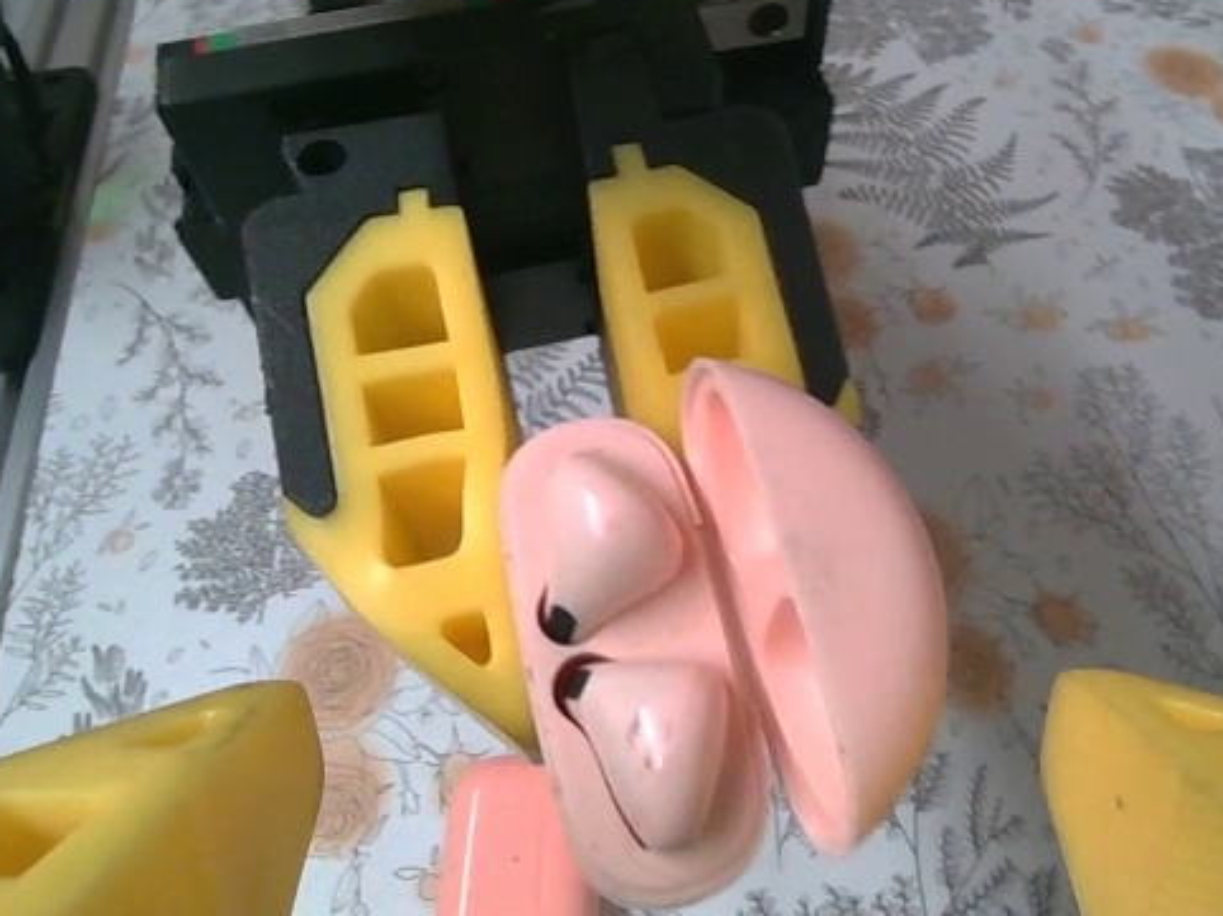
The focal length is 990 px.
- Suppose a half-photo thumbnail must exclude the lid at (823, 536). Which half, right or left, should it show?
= left
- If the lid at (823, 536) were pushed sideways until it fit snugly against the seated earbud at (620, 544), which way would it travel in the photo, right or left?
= left
